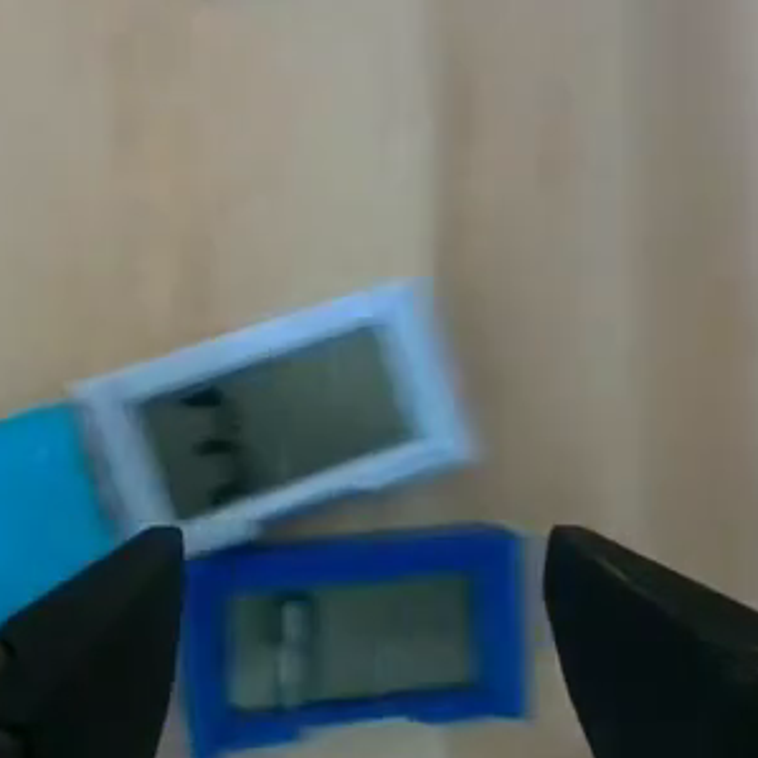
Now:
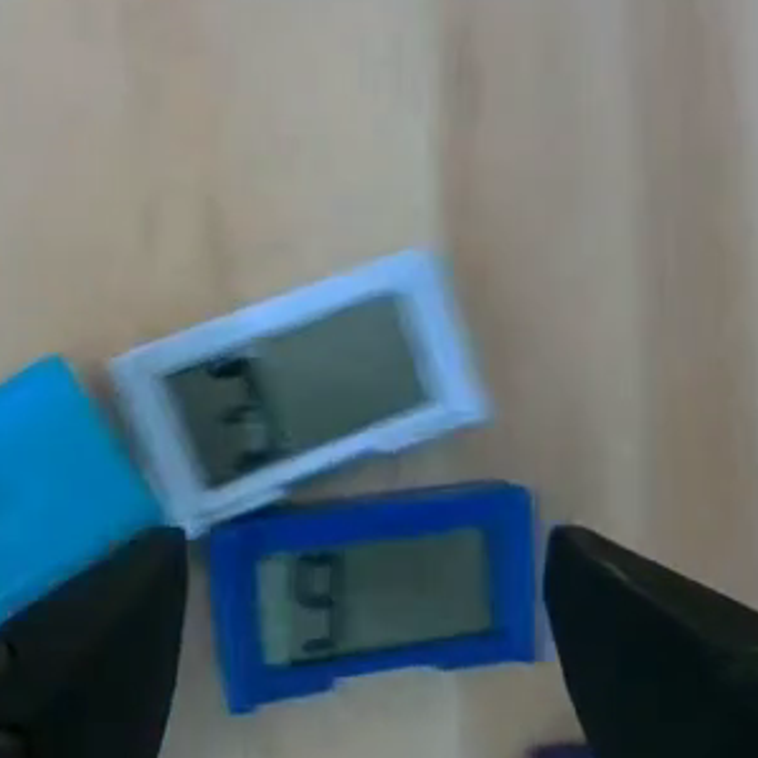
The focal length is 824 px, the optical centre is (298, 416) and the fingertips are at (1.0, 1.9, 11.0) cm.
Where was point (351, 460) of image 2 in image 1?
[328, 496]
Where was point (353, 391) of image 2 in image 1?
[332, 425]
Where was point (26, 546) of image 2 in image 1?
out of view
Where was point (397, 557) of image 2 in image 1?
[376, 602]
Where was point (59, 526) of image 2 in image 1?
[12, 559]
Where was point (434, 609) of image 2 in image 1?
[414, 658]
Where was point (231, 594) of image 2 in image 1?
[199, 633]
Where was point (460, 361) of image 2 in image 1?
[445, 397]
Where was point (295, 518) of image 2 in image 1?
[269, 556]
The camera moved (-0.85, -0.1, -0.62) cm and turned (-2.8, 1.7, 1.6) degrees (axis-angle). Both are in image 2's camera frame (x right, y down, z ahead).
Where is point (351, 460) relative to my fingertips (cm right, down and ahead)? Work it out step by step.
In image 1: (328, 496)
Lens distortion: small
Without the rotation = (328, 496) rotated by (2.8, -1.7, -1.6) degrees = (305, 455)
Disparity in x = 305 - 351 = -46 px
Pixels from centre = 305 - 298 = 7 px
Depth = (focal length * move right - pixels from centre * move ahead) / disparity = (824 * (-0.85) - 7 * (-0.62)) / (-46) = (-700.4 - (-4.34)) / (-46) = -696.06 / (-46) = 15.1 cm
Right of the camera = (x - centre x) * depth / focal length = (351 - 298) * 15.1 / 824 = 1.0 cm
Down from the camera = (y - centre y) * depth / focal length = (460 - 416) * 15.1 / 824 = 0.8 cm
Offset = (right, down, depth) - fingertips = (1.0, 0.8, 15.1) - (1.0, 1.9, 11.0) = (0.0, -1.1, 4.1) cm
Between the fingers? no
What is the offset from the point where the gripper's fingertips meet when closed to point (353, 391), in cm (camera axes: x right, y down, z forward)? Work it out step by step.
In image 1: (332, 425)
Lens distortion: small
Without the rotation = (332, 425) rotated by (2.8, -1.7, -1.6) degrees = (307, 384)
Disparity in x = 307 - 353 = -46 px
Pixels from centre = 307 - 298 = 9 px
Depth = (focal length * move right - pixels from centre * move ahead) / disparity = (824 * (-0.85) - 9 * (-0.62)) / (-46) = (-700.4 - (-5.58)) / (-46) = -694.82 / (-46) = 15.1 cm
Right of the camera = (x - centre x) * depth / focal length = (353 - 298) * 15.1 / 824 = 1.0 cm
Down from the camera = (y - centre y) * depth / focal length = (391 - 416) * 15.1 / 824 = -0.5 cm
Offset = (right, down, depth) - fingertips = (1.0, -0.5, 15.1) - (1.0, 1.9, 11.0) = (0.0, -2.4, 4.1) cm
Between the fingers? no
